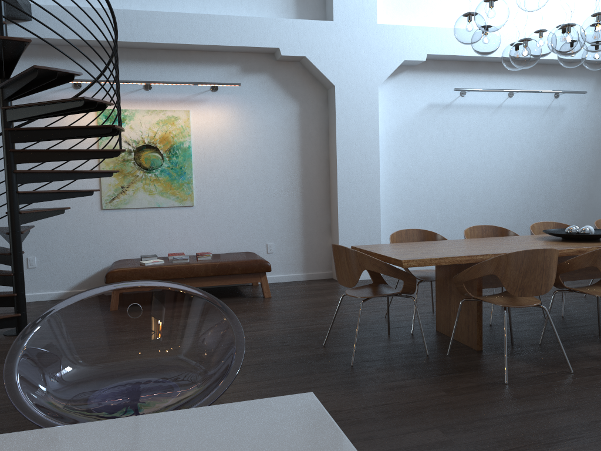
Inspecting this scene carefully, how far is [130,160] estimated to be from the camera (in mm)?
6363

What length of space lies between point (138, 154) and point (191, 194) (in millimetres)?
797

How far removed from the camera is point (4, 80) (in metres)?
4.62

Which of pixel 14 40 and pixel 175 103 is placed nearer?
pixel 14 40

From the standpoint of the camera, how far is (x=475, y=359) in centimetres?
370

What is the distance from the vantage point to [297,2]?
6.79 metres

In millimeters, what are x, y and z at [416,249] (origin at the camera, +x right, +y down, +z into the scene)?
(898, 189, 4030)

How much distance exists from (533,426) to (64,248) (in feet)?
17.8

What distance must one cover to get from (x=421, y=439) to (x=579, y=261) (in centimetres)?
186

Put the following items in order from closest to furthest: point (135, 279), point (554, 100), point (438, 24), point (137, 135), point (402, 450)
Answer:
point (402, 450) < point (135, 279) < point (137, 135) < point (438, 24) < point (554, 100)

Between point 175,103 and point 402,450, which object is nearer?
point 402,450

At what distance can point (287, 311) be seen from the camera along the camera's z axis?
17.4ft

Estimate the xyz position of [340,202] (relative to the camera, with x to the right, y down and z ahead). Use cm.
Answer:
(52, -30, 680)

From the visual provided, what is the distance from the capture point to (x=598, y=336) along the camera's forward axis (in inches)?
164

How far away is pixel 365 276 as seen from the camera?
696cm

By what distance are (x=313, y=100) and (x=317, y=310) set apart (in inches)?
118

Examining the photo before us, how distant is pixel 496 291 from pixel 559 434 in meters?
3.53

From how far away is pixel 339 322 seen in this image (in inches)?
190

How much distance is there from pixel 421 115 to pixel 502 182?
1.65m

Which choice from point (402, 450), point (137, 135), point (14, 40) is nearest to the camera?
point (402, 450)

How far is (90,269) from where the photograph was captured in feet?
20.8

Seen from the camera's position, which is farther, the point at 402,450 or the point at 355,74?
the point at 355,74

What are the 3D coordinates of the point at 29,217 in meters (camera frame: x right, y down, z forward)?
(-2.58, -0.08, 4.96)
